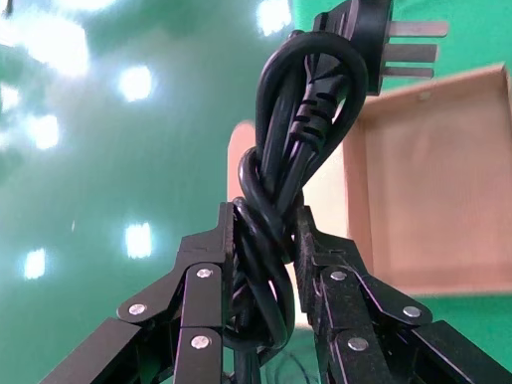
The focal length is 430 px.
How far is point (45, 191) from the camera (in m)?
0.91
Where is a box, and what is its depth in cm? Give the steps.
Location: (417, 191)
Edges: (401, 88), (430, 294)
Size in pixels = sqrt((430 - 401)^2 + (294 - 88)^2) = 208 px
Actual size: about 23.7 cm
Depth = focal length * actual size / size in pixels = 430 * 23.7 / 208 = 49.0 cm
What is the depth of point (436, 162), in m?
0.50
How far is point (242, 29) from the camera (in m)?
0.69
